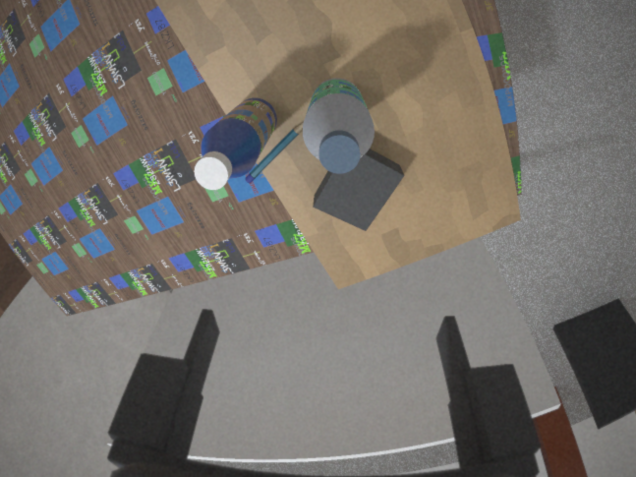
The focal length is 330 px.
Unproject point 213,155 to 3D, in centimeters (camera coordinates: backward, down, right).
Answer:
(-25.6, -6.8, -8.5)

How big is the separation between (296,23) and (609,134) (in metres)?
1.465

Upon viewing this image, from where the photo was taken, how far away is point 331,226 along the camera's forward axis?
0.496 m

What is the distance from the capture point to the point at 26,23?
297mm

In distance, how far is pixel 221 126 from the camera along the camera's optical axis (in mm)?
287

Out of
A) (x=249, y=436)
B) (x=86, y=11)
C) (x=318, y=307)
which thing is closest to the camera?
(x=86, y=11)

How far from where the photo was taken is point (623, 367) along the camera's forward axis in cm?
122.0

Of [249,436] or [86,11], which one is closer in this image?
[86,11]

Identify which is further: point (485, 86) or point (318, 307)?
point (318, 307)

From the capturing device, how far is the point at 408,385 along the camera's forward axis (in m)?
0.586

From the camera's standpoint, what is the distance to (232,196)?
475 mm

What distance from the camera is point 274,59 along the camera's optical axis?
1.180 ft

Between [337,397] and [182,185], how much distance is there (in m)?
0.496

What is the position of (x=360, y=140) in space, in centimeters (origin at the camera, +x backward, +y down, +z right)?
(-25.4, -7.8, 3.4)

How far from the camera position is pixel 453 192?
1.483ft

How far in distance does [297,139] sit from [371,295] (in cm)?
51.3

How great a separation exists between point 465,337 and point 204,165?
1.967 feet
